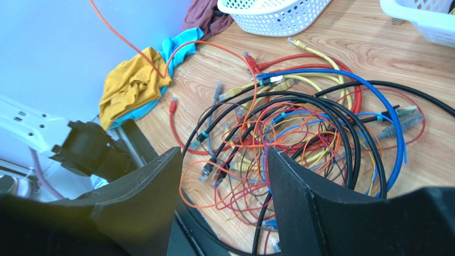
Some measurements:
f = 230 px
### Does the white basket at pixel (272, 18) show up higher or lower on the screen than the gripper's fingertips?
Higher

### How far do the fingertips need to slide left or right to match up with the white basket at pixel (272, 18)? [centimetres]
Right by 9.0 cm

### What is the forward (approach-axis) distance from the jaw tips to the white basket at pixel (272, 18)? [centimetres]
35.1 cm

